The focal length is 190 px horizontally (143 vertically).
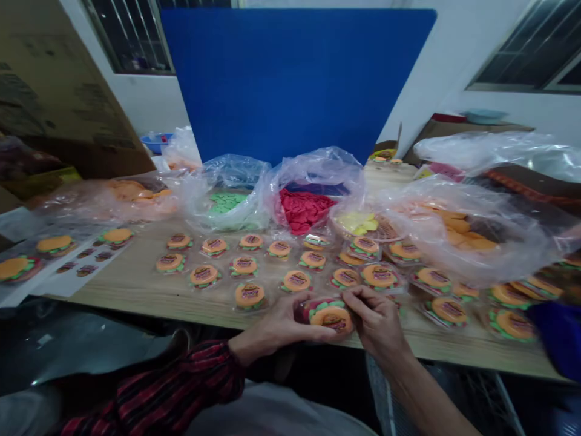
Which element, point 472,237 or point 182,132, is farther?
point 182,132

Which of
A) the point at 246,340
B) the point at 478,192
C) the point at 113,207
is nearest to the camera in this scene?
the point at 246,340

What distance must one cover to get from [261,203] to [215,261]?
9.42 inches

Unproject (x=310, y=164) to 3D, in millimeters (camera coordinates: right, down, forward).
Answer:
(47, -172, 468)

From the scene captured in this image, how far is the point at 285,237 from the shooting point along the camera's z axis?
0.562 m

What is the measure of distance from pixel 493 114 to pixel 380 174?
1.214 metres

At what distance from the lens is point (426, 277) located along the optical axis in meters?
0.439

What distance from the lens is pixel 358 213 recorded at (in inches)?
21.32

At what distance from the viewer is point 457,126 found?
152.8cm

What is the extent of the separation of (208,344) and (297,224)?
42.1 cm

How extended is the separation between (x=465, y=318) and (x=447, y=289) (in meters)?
0.067

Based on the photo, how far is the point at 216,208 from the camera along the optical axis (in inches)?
25.39

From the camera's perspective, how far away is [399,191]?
64.9cm

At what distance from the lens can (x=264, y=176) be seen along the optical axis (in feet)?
1.751

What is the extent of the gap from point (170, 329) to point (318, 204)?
107.9cm

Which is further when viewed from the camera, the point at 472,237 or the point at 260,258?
the point at 472,237

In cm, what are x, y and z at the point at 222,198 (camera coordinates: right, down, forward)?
(-26.0, -10.0, 70.2)

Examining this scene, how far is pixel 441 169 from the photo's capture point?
0.892m

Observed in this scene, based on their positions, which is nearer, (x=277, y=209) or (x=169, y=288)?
(x=169, y=288)

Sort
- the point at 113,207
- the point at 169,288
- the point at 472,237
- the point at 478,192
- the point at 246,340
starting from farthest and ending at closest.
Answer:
the point at 472,237, the point at 478,192, the point at 113,207, the point at 169,288, the point at 246,340

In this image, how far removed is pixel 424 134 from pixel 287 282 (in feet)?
6.224

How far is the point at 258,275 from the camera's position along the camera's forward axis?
17.87 inches

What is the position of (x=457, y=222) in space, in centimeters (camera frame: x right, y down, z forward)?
(50.2, 1.9, 62.3)
